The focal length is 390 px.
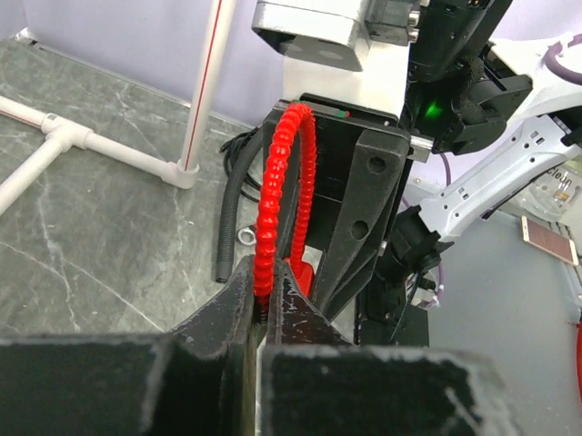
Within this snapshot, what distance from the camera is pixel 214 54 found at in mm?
443

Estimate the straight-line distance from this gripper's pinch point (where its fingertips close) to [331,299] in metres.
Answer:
0.063

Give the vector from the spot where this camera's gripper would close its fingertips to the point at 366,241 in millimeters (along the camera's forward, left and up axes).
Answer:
(60, -48, 6)

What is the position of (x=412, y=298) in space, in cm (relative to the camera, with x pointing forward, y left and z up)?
(65.7, -20.2, -13.4)

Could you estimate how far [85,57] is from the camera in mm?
770

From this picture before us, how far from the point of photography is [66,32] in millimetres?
736

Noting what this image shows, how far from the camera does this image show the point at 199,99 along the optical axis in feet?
1.616

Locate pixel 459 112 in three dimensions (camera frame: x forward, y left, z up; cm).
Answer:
(26.8, -11.5, 7.2)

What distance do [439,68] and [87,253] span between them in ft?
1.559

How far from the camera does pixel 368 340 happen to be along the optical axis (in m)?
0.586

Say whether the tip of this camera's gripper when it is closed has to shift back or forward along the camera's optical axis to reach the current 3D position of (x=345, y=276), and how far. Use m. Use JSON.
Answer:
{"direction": "forward", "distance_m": 0.053}

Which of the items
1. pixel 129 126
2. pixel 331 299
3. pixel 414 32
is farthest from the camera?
pixel 129 126

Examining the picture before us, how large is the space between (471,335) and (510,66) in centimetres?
50.3

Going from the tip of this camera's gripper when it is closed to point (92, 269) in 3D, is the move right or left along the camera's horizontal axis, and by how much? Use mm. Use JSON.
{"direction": "left", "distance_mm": 250}

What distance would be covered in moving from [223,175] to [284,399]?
0.666 m

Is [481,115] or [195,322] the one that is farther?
[481,115]

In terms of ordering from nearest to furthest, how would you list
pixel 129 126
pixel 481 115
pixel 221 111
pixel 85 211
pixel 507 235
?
pixel 481 115 → pixel 85 211 → pixel 129 126 → pixel 221 111 → pixel 507 235

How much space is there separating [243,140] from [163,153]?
0.147m

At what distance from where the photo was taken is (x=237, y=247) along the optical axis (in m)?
0.602

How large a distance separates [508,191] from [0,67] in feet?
2.646

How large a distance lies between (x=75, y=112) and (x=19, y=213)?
0.218 m

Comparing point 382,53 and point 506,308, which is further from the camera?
point 506,308

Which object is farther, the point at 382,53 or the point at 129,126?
the point at 129,126

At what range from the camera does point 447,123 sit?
275mm

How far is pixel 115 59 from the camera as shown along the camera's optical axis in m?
0.764

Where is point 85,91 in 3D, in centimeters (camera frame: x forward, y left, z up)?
(68.4, 36.2, 22.4)

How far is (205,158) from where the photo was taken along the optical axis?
0.691m
